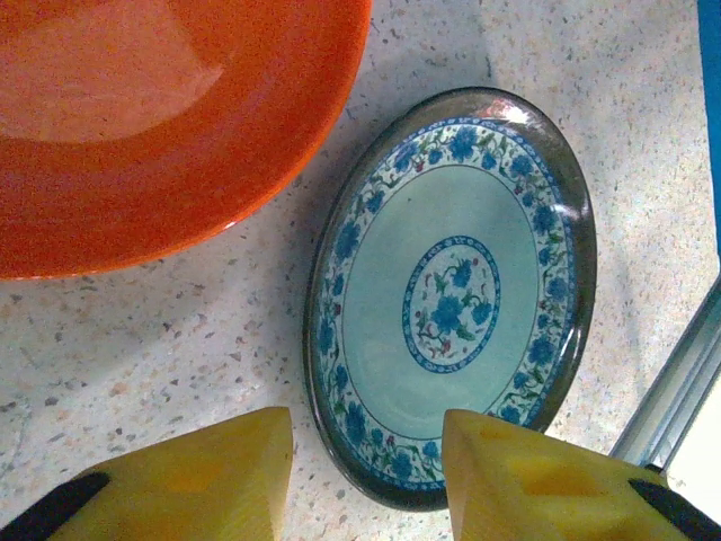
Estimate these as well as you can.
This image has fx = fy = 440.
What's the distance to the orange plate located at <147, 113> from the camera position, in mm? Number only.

102

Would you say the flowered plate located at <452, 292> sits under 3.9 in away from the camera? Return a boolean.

False

